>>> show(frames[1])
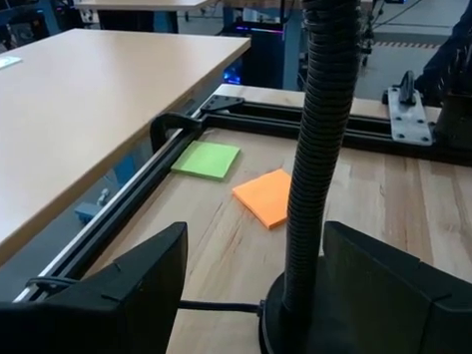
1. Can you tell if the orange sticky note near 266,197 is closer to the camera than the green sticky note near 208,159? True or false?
true
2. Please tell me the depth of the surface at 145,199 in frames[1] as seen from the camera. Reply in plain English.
0.39 m from the camera.
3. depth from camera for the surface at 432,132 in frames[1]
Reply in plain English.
That's 0.45 m.
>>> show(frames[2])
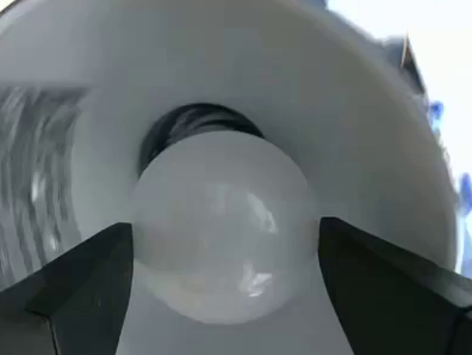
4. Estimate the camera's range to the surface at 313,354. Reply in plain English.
Looks like 0.12 m.
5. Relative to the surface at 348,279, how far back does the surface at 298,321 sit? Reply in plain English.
Depth difference is 0.03 m.
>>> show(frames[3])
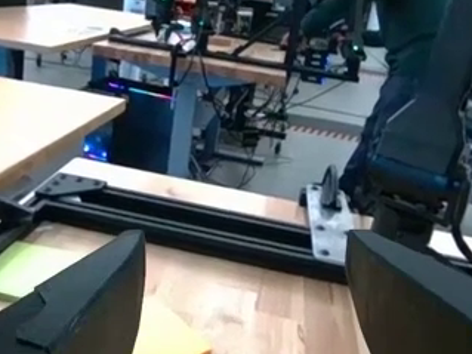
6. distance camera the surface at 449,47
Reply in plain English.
0.42 m or so.
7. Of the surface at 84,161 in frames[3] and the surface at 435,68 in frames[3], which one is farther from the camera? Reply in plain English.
The surface at 84,161 in frames[3] sits farther back.
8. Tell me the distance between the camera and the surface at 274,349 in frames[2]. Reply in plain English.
It's 0.12 m away.
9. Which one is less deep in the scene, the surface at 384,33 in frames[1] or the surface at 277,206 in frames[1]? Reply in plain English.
Pretty sure it's the surface at 277,206 in frames[1].
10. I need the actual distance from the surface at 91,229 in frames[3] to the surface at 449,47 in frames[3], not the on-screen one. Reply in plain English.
It comes to 0.38 m.
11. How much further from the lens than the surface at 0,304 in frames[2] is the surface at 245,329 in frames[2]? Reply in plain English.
It's 0.07 m deeper.
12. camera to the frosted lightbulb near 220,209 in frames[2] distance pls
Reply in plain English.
Maybe 0.10 m.
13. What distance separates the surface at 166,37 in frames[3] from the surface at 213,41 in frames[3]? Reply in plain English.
Looks like 0.21 m.
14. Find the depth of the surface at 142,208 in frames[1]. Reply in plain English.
Roughly 0.38 m from the viewpoint.
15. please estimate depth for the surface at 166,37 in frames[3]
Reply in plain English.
It's about 2.11 m away.
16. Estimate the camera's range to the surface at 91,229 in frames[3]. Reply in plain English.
Roughly 0.49 m from the viewpoint.
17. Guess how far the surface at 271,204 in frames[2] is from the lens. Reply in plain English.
0.10 m, roughly.
